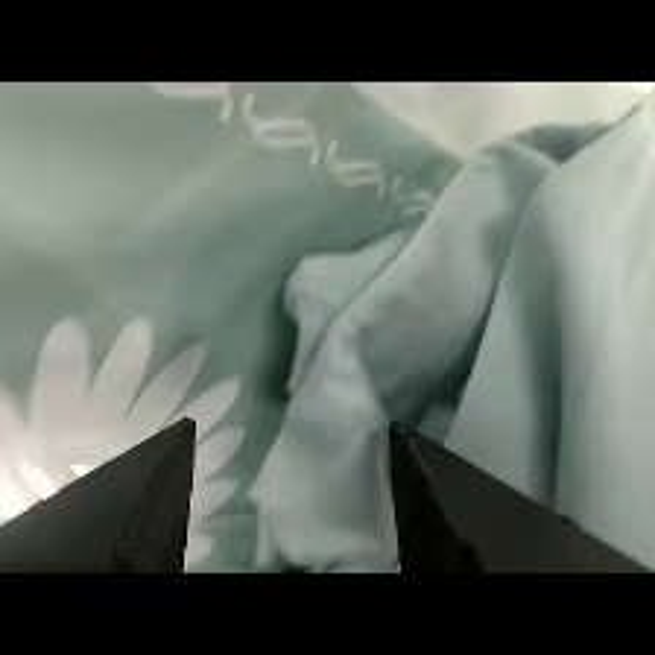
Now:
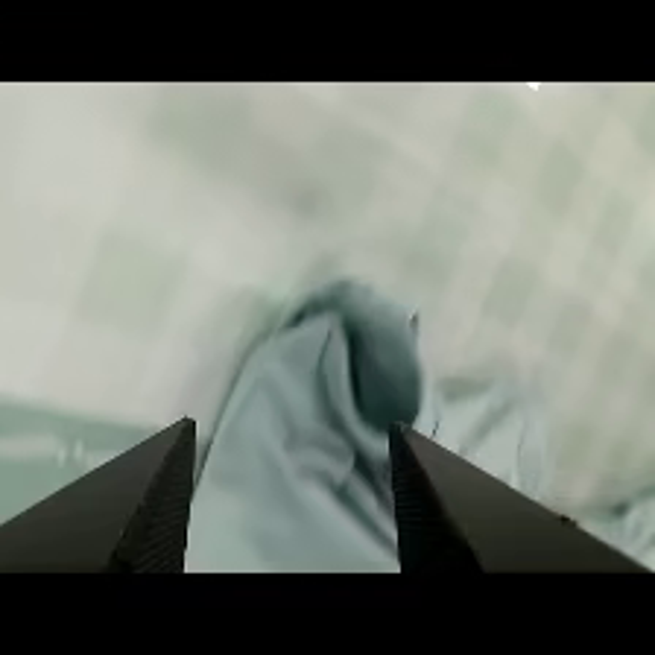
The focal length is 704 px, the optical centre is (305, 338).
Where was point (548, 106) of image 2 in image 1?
out of view
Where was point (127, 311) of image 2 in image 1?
out of view
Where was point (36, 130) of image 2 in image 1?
out of view
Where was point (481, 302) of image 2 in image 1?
out of view
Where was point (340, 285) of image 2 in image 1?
out of view
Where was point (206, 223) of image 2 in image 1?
out of view
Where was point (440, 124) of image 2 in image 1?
out of view
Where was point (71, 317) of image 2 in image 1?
out of view
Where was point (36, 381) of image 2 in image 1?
out of view
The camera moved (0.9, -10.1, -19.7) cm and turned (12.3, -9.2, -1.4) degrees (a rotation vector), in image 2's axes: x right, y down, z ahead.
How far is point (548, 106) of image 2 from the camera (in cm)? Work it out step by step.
In image 1: out of view, so can't triangulate
Depth by eye ≈ 39.7 cm
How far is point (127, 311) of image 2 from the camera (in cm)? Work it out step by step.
In image 1: out of view, so can't triangulate
Depth by eye ≈ 28.1 cm
